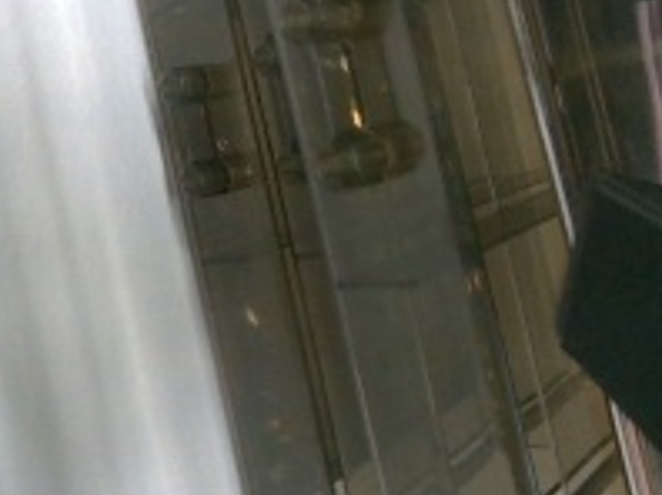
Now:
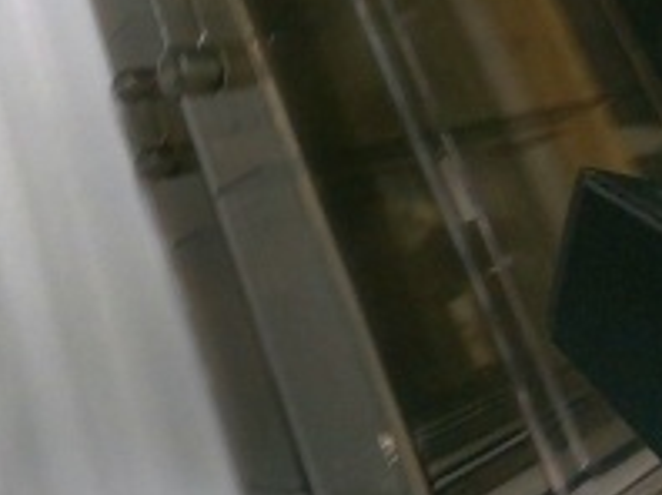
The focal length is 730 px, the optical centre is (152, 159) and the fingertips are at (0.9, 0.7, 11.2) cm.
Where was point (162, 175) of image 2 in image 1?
[209, 194]
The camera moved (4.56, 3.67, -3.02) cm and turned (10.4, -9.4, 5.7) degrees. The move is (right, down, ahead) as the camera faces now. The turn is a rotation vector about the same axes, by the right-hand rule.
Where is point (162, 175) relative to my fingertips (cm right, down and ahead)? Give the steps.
Match in image 1: (209, 194)
Lens distortion: small
With the camera's turn undone = (209, 194) rotated by (-10.4, 9.4, -5.7) degrees = (346, 320)
Parallax in x = 346 - 162 = 184 px
Pixels from centre = 346 - 152 = 194 px
Depth = (focal length * move right - pixels from centre * move ahead) / parallax = (730 * 4.56 - 194 * (-3.02)) / 184 = (3328.8 - (-585.88)) / 184 = 3914.68 / 184 = 21.3 cm
Right of the camera = (x - centre x) * depth / focal length = (162 - 152) * 21.3 / 730 = 0.3 cm
Down from the camera = (y - centre y) * depth / focal length = (175 - 159) * 21.3 / 730 = 0.5 cm
From the fingertips = (right, down, depth) - fingertips = (0.3, 0.5, 21.3) - (0.9, 0.7, 11.2) = (-0.6, -0.2, 10.1) cm
Between the fingers? no
